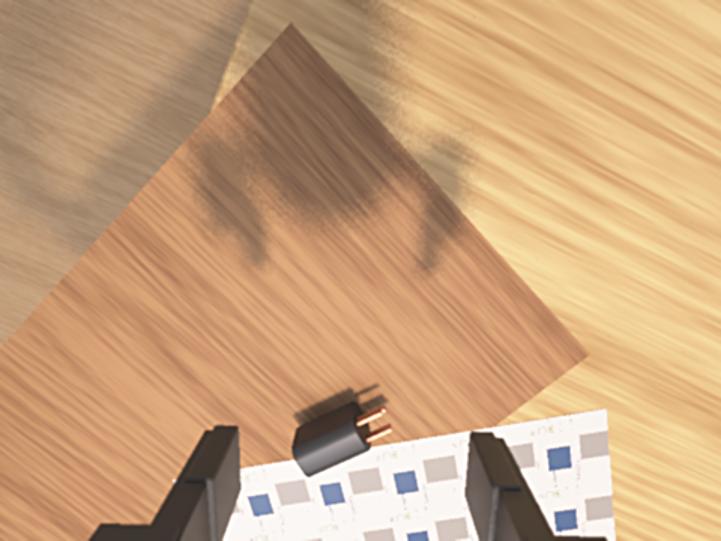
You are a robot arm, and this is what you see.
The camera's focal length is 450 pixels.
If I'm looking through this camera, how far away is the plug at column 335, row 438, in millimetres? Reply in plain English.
The plug at column 335, row 438 appears at a camera distance of 268 millimetres.
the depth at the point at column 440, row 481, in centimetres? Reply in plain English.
The point at column 440, row 481 has a depth from the camera of 31.1 centimetres.
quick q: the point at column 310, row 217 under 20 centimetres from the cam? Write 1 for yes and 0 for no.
0
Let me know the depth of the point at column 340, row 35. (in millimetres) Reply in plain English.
From where the picture was taken, the point at column 340, row 35 is about 236 millimetres away.
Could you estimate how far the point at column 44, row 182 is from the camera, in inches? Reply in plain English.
The camera sees the point at column 44, row 182 at a depth of 41.8 inches.
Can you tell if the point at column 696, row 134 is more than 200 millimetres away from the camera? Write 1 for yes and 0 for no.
1
